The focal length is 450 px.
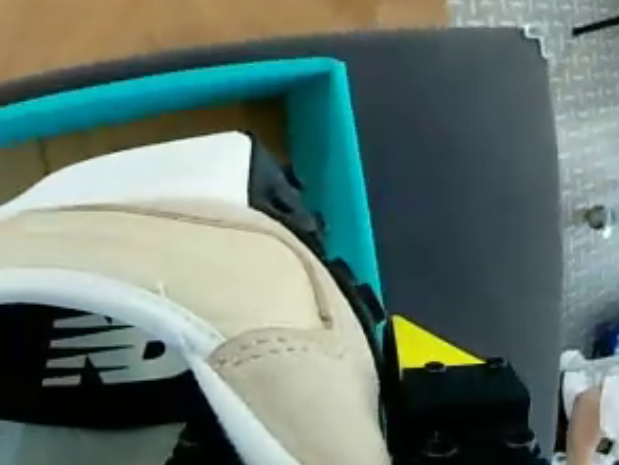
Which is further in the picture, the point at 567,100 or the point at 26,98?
the point at 567,100

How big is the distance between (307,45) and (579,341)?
6.053 ft

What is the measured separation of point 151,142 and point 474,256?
1.116 ft

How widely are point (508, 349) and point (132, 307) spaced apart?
1.695ft

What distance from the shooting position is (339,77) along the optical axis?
0.238 m

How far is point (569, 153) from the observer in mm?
1449

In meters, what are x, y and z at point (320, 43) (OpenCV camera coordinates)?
(0.007, -0.167, 0.370)

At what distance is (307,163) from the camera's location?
33.0cm

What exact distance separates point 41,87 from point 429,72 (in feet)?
1.182

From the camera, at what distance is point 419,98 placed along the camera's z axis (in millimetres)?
405

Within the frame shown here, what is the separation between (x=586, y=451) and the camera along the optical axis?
807mm

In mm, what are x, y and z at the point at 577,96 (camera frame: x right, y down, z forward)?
(1025, -494, 1421)

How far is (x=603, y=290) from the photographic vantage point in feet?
5.363

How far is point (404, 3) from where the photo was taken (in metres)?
1.152

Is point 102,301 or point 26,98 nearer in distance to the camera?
point 102,301

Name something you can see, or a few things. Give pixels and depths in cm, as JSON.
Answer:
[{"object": "shoe", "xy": [79, 294], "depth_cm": 7.2}]

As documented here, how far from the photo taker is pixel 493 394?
7.8 centimetres
